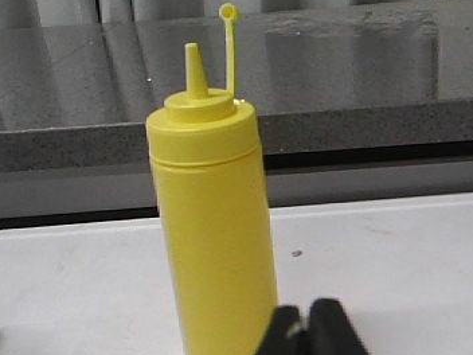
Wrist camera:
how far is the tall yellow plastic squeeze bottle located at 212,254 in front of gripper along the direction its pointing Approx. 0.220 m.
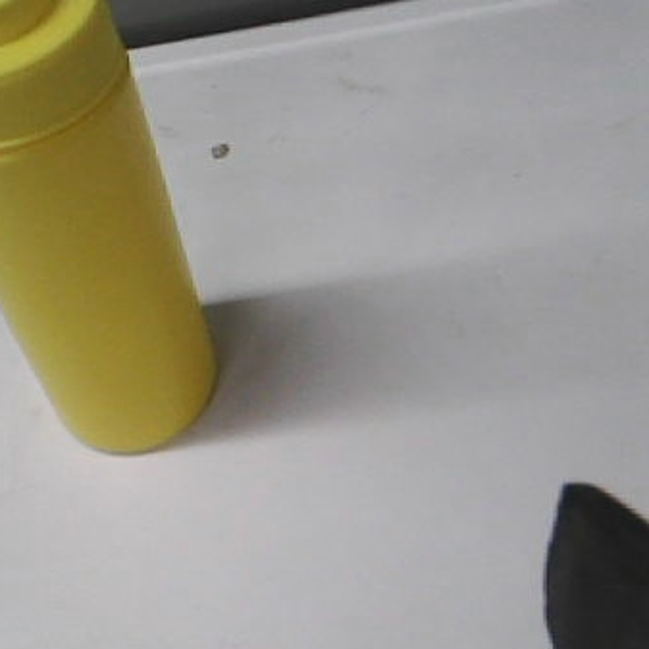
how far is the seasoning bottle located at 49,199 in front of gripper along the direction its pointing Approx. 0.129 m.
